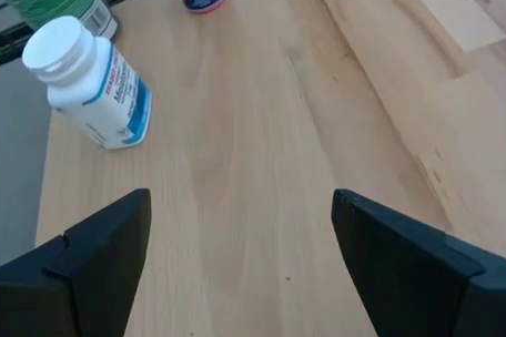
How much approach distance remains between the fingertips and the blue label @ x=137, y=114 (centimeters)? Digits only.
13.5
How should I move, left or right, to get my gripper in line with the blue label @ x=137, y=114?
left
